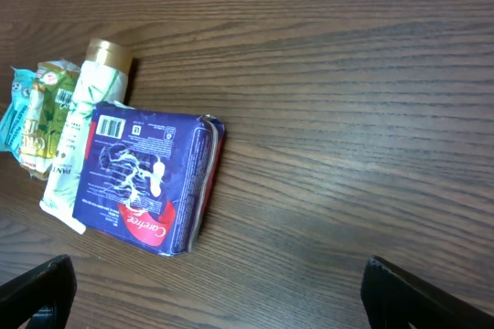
If the wrist camera were aimed at the purple packet located at <151, 149>, which way should it pan to aim at the green packet located at <58, 73>, left or right? -> left
If an editor dragged the two together until they overlapped, respecting occlusion by depth, which of the teal packet located at <9, 131> or the purple packet located at <151, 149> would stay fully visible? -> the purple packet
If the items were numbered upward starting from the bottom of the picture, which of the purple packet located at <151, 149> or the green packet located at <58, 73> gets the larger number? -> the green packet
Are both of these false from the camera's view: 'the green packet located at <58, 73> is right of the gripper' and 'the gripper is left of the green packet located at <58, 73>'? -> yes
